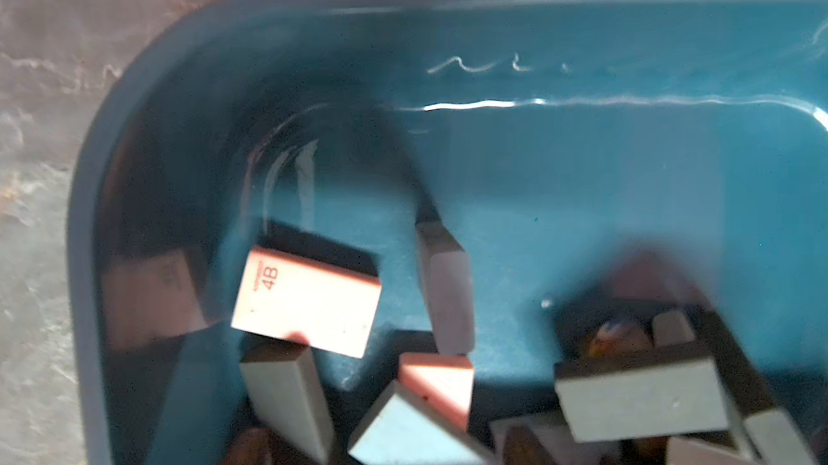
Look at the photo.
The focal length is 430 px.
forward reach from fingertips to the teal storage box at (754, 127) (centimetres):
8.0
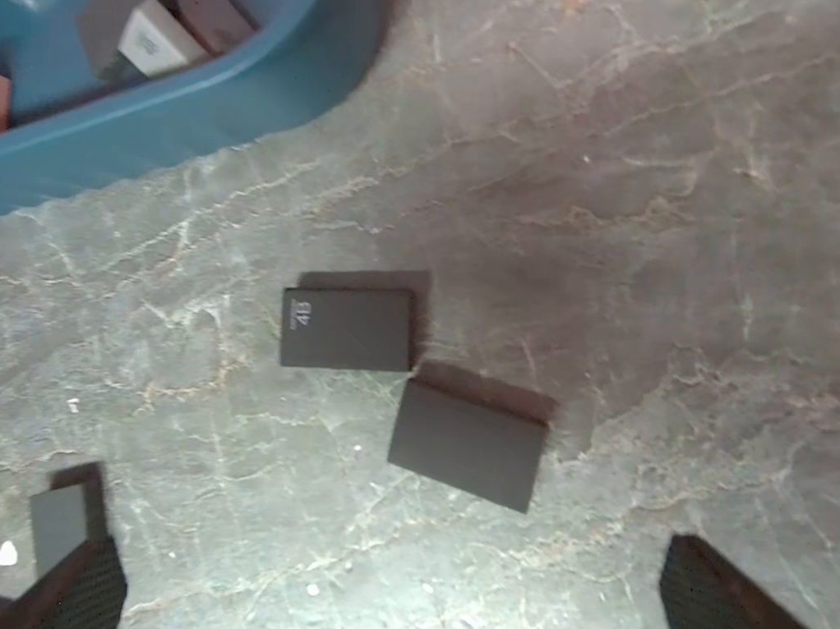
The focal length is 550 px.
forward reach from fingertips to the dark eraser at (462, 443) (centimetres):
6.5
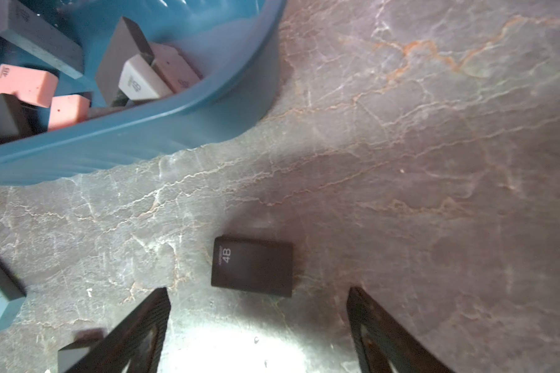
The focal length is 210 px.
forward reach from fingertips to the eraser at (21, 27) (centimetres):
9.1
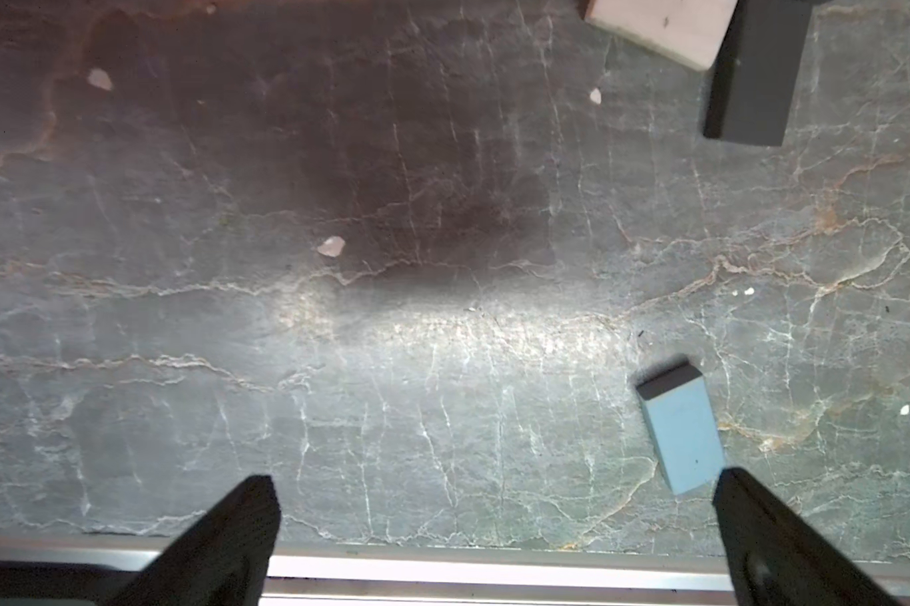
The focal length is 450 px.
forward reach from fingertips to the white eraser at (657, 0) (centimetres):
9.5
